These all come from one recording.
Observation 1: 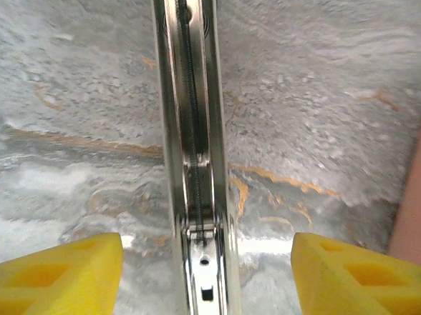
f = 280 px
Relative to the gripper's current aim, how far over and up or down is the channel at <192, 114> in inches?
The lateral and vertical move bringing the gripper in line with the channel at <192, 114> is 0.2 inches left and 1.4 inches up.
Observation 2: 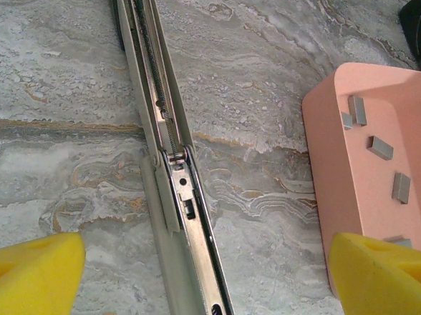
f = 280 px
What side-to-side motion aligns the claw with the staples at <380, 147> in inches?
The side-to-side move that centers the gripper on the staples at <380, 147> is 6.1 inches right.
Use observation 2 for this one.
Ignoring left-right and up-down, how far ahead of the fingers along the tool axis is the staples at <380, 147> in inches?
Measured along the approach axis, the fingertips are short of the staples at <380, 147> by 6.2 inches.
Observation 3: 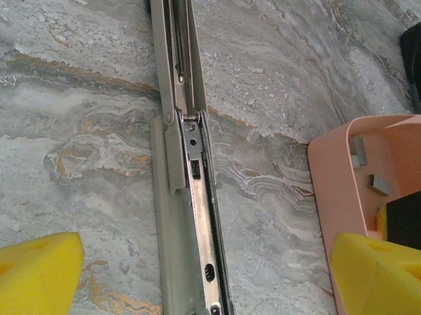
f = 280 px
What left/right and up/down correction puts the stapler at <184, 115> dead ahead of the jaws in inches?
In its own frame, the gripper should go toward the stapler at <184, 115> by 0.5 inches left and 0.6 inches up.
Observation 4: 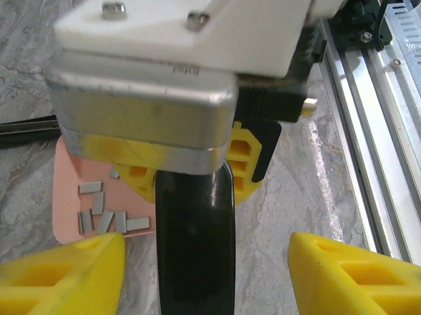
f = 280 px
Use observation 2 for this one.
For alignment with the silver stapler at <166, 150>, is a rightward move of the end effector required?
No.
